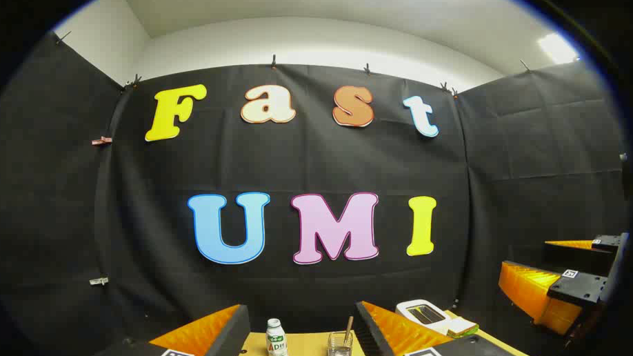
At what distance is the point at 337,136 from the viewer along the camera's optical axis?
96.5cm

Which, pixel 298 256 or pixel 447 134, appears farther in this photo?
pixel 447 134

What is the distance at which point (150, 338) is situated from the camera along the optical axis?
0.54 metres

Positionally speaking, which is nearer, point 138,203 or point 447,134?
point 138,203

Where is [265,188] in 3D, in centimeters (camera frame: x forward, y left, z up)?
(86.0, 20.1, -4.3)

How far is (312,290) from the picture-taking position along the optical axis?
2.593 ft

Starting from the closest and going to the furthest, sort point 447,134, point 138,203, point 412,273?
point 138,203 < point 412,273 < point 447,134

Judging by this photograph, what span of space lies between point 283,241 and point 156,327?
80.2cm

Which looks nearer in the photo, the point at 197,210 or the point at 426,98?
the point at 197,210

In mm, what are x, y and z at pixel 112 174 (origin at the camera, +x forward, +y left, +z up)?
(722, 961, 66)

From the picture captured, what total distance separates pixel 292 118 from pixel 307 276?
76.9cm

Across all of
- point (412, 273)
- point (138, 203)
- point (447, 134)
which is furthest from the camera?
point (447, 134)

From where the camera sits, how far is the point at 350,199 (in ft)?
2.96

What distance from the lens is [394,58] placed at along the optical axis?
1.21 m

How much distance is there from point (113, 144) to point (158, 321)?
102.4 centimetres

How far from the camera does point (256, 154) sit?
0.89 meters

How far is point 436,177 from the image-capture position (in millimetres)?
991

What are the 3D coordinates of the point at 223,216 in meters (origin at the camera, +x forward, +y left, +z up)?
(0.796, 0.366, -0.167)

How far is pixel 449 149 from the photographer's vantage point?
1.05 meters

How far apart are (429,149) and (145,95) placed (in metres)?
1.56

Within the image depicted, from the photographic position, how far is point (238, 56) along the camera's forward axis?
1073 millimetres

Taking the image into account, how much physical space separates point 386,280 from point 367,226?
0.29 meters

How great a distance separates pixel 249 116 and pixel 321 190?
1.624ft
